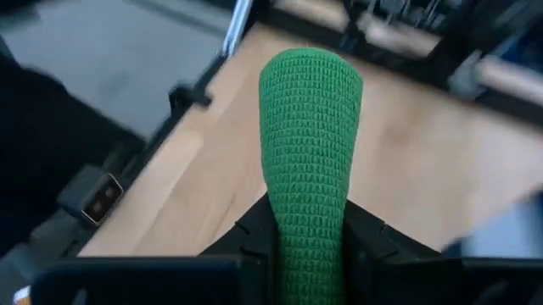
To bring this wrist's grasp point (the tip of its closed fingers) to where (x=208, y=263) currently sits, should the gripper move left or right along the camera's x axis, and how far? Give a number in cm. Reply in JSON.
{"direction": "left", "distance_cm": 1.9}

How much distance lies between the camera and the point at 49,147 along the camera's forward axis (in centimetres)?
33.7

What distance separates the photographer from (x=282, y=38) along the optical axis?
52.6 centimetres

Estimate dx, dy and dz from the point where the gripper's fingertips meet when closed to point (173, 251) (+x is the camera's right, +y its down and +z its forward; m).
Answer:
(-0.116, 0.084, 0.181)

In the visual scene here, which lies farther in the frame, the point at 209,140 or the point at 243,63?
the point at 243,63

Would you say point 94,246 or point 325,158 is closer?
point 325,158

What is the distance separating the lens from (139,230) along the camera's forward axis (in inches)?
11.65

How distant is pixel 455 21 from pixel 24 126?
63.8cm

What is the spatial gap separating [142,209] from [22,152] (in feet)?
0.549

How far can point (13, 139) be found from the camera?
334mm

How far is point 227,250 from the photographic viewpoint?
0.198ft

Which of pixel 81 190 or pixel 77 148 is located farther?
pixel 77 148

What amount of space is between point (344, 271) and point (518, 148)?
548 mm

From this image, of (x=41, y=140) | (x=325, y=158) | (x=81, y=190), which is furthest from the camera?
(x=41, y=140)

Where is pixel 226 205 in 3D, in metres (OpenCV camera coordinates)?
(-0.055, 0.061, 0.327)

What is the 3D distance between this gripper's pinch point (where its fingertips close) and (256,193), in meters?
0.236

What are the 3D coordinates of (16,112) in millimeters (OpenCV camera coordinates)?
(-335, -54, 356)

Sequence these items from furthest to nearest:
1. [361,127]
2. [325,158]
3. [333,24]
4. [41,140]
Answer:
[333,24] > [361,127] > [41,140] > [325,158]

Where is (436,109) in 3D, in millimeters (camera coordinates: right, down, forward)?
(287, -78, 482)

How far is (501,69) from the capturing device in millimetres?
581

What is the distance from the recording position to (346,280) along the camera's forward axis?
0.077m

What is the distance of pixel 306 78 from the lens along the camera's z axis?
0.090 m

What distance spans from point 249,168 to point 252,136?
51 mm

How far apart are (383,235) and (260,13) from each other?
1.796 ft

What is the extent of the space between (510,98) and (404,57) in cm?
22.6

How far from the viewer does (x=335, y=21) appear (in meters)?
0.545

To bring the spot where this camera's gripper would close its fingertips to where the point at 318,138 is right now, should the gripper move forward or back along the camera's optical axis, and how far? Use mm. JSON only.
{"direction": "back", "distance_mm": 24}
